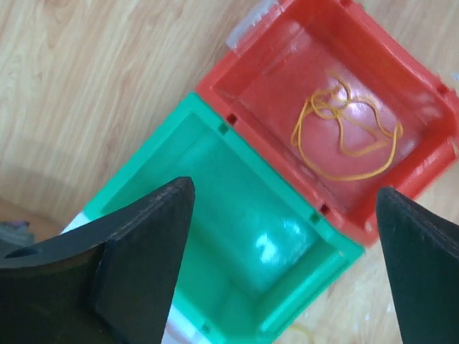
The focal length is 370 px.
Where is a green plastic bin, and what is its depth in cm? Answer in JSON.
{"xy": [267, 254], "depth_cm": 33.5}
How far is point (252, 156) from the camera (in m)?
0.256
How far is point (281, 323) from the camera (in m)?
0.298
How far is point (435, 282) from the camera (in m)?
0.088
